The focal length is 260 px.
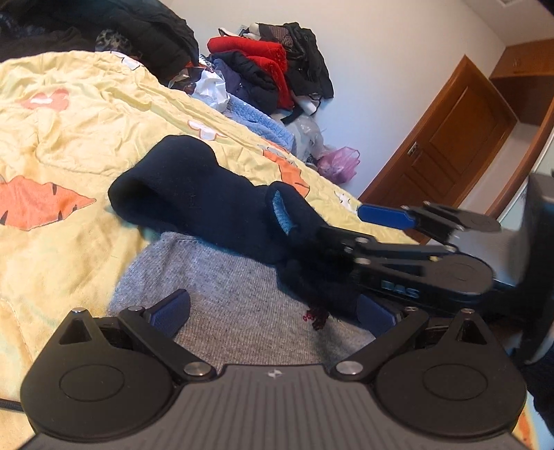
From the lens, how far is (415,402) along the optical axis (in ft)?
0.136

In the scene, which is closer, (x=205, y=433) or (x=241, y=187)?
(x=205, y=433)

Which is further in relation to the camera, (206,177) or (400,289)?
(206,177)

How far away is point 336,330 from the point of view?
204 mm

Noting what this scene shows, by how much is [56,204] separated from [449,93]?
2720mm

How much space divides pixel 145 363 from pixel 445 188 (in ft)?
9.181

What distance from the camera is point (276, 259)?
0.219 meters

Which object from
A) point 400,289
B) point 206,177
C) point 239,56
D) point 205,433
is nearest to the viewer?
point 205,433

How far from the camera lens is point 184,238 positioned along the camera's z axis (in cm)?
17.7

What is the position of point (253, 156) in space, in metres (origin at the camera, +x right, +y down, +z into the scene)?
(-0.033, -0.116, 0.397)

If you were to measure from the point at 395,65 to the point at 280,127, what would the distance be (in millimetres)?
1886

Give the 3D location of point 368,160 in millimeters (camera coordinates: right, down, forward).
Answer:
(887, -653, 2260)

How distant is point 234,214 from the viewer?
22.7 centimetres

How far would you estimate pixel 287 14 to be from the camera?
174.1 centimetres

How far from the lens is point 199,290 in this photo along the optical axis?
15.8 cm

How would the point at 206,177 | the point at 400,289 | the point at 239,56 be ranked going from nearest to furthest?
the point at 400,289, the point at 206,177, the point at 239,56

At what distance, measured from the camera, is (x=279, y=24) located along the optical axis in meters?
1.791

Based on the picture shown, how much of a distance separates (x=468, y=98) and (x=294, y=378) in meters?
2.828

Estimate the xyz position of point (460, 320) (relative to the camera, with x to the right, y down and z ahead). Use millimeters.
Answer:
(69, 33, 73)

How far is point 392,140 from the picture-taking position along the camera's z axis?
7.017 feet

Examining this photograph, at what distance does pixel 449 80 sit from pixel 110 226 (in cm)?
275.2

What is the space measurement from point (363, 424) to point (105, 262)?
0.146m

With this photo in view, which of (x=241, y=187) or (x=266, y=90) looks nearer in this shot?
(x=241, y=187)
